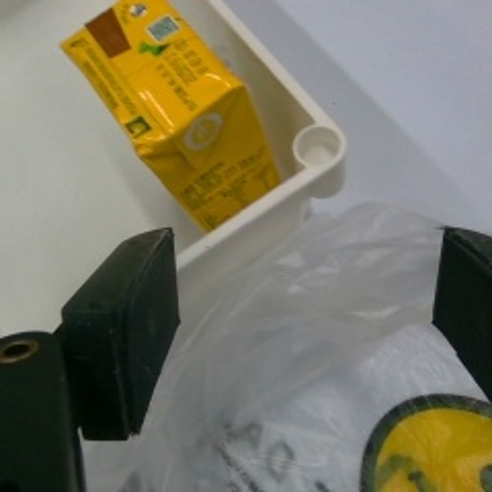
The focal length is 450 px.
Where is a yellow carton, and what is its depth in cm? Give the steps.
Position in the image: (175, 97)
Opposite edges: (132, 139), (227, 72)
Size in the image = √((227 − 132)² + (139 − 72)²) = 116 px
Physical size ≈ 3.6 cm
Distance from the camera = focal length × physical size ÷ size in the image = 450 × 3.6 ÷ 116 = 14.0 cm
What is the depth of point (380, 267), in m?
0.212
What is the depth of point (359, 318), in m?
0.209
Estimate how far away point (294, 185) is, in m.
0.154
